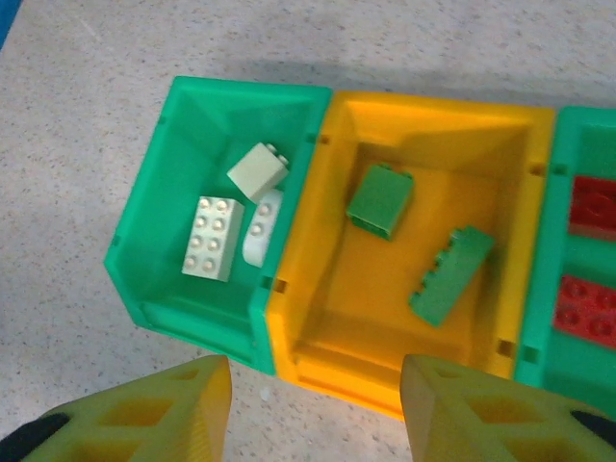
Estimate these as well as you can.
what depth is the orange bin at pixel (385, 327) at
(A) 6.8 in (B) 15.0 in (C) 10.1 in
C
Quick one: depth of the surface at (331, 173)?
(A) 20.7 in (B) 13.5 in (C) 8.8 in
C
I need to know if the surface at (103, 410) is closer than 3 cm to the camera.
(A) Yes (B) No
B
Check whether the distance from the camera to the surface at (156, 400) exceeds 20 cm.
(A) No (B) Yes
A
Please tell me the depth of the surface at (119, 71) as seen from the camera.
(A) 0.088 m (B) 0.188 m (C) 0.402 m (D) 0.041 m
C
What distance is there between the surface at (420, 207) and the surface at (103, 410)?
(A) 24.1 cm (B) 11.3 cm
A
